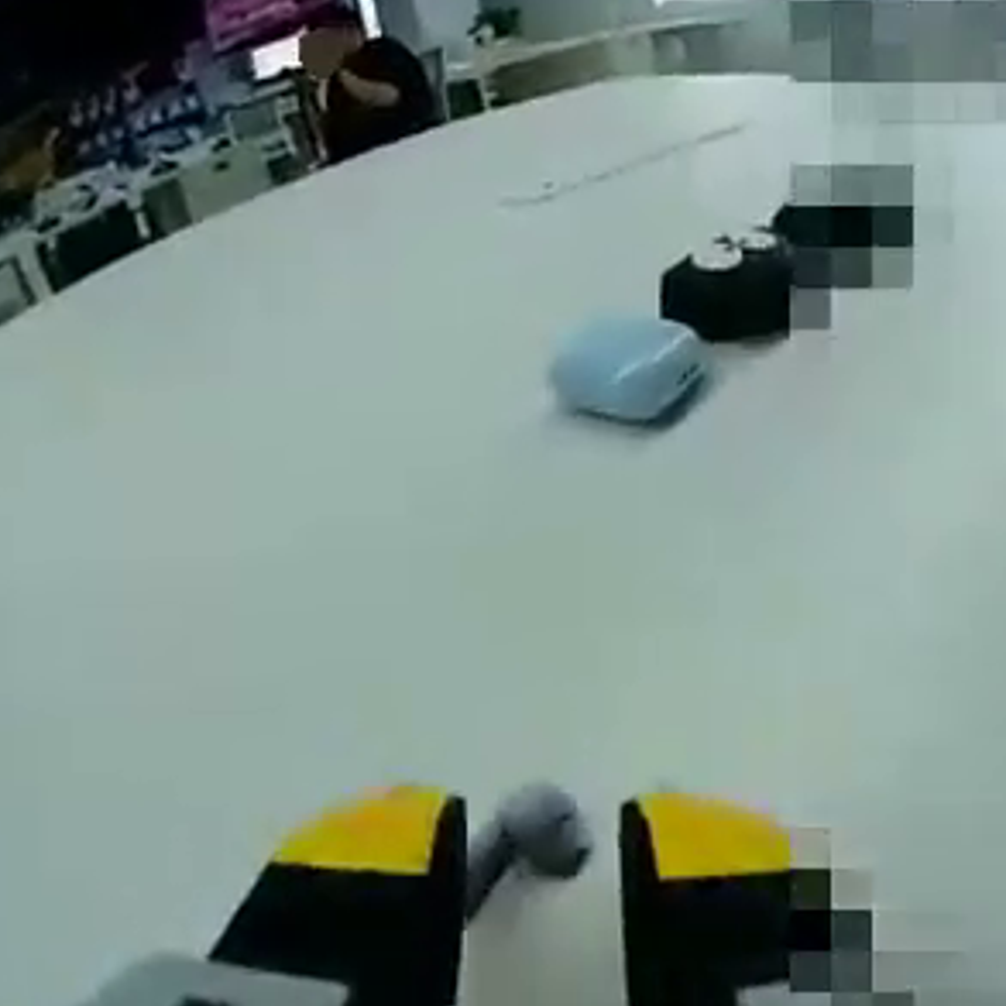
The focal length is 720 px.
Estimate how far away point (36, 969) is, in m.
0.11
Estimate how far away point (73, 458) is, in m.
0.33
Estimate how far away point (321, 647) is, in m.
0.19
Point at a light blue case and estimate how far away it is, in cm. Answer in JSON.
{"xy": [633, 372], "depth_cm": 24.0}
